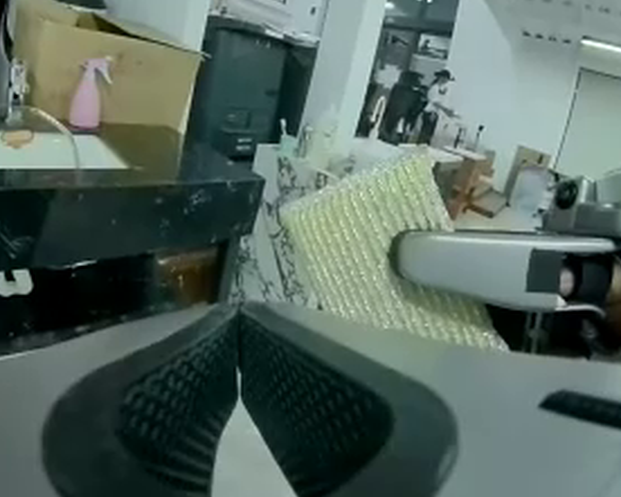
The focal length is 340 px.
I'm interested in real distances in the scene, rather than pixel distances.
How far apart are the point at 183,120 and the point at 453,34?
5696mm

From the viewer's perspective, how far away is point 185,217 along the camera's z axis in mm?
665

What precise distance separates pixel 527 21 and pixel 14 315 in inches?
254.52

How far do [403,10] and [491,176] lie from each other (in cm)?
325.7

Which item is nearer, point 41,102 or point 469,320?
point 469,320

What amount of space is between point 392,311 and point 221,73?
1521mm

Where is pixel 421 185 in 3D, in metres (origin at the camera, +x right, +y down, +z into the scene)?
(0.058, -0.030, 0.176)

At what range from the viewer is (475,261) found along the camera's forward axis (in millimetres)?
159

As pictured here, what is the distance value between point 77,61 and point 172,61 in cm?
29.9

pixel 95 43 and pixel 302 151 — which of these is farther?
pixel 302 151

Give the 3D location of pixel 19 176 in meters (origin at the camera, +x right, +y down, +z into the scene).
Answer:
(-0.464, -0.088, 0.415)

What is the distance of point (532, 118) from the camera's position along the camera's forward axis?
17.658 ft

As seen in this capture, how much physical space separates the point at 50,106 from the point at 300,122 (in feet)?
4.908

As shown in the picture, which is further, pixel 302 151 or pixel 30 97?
pixel 302 151

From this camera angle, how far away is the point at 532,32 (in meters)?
4.666

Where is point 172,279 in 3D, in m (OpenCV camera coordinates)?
(-0.462, 0.125, 1.126)

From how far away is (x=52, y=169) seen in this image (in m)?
0.477

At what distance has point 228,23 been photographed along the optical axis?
4.114 ft

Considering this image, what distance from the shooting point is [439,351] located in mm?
80

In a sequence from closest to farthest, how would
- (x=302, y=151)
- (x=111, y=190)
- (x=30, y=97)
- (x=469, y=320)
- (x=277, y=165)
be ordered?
(x=469, y=320) < (x=111, y=190) < (x=30, y=97) < (x=277, y=165) < (x=302, y=151)

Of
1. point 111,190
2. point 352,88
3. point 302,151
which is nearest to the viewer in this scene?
point 111,190

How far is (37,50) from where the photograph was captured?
58.6 centimetres

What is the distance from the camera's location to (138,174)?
59.4cm
